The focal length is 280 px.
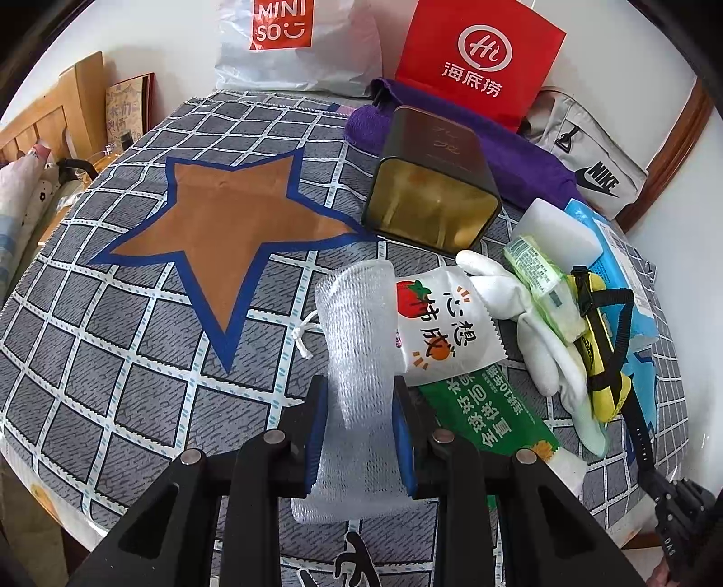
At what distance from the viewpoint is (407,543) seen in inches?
3.79

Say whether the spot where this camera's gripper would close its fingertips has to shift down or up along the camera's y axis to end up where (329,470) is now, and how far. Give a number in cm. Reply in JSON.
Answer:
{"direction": "down", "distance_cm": 3.0}

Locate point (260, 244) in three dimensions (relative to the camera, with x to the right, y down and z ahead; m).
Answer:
(-0.059, -0.042, 0.158)

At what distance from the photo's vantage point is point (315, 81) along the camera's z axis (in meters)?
0.277

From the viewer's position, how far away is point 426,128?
167 millimetres

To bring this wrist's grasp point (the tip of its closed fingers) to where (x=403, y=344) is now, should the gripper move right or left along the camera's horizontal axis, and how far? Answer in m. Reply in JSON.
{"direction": "right", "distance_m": 0.023}

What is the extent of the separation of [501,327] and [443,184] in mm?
99

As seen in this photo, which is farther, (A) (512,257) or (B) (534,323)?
(A) (512,257)

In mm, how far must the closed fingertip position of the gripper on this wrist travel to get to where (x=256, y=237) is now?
107

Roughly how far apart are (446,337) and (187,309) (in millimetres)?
137

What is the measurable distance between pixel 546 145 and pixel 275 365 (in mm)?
542

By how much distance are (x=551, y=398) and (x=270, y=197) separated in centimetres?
24.3

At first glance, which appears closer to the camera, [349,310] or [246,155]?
[349,310]

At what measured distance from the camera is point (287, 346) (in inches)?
5.20

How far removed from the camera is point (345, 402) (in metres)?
0.103

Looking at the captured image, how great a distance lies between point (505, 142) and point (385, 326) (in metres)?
0.441

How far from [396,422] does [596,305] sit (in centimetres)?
13.2

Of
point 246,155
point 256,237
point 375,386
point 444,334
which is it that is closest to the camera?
point 375,386

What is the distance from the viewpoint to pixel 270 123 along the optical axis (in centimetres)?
23.8

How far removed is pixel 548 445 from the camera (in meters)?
0.115

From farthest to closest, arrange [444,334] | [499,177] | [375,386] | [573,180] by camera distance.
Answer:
[573,180] → [499,177] → [444,334] → [375,386]

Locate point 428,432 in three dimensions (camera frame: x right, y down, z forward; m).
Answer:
(0.021, 0.035, 0.075)

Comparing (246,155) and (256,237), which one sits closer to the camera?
(256,237)

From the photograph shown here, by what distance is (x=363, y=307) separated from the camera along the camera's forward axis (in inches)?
4.01

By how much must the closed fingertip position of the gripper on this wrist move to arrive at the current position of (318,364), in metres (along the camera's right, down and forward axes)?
(-0.018, -0.010, 0.001)

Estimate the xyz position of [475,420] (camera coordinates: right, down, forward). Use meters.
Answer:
(0.060, 0.054, 0.124)

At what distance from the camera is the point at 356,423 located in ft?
0.339
